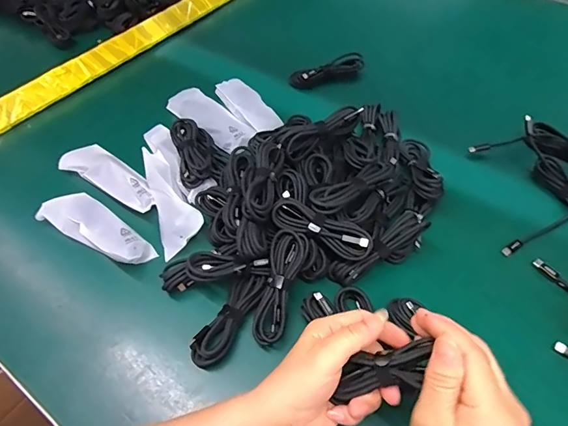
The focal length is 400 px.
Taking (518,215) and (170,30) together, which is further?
(170,30)

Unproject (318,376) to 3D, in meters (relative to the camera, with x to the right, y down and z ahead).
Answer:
(0.024, 0.117, 0.284)

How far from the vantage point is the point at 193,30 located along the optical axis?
2.542 ft

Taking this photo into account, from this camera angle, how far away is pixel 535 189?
1.658ft

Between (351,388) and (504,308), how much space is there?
0.759 feet

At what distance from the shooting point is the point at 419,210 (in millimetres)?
475

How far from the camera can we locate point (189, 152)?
19.88 inches

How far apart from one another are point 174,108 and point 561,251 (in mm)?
532

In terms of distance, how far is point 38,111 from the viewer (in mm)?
622

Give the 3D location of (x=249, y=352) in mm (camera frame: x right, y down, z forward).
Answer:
(-35, 138, 395)

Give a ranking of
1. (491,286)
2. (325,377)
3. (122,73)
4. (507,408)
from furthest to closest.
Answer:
(122,73) > (491,286) > (325,377) > (507,408)

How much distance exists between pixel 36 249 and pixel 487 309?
52.5cm

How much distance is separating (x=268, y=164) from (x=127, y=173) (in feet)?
0.612

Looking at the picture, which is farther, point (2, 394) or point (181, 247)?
point (2, 394)

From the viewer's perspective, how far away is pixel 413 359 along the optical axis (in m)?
0.288

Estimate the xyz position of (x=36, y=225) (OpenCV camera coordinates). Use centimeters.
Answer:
(-30.5, 1.6, 49.1)

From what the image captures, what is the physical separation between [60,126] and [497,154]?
67.7 centimetres

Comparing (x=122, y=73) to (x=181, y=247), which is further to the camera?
(x=122, y=73)

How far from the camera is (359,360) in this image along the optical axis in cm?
30.4

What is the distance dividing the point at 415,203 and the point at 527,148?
180 millimetres

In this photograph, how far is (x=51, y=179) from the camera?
22.00 inches

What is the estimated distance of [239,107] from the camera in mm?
574

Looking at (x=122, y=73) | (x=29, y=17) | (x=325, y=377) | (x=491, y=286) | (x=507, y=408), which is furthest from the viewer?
(x=29, y=17)
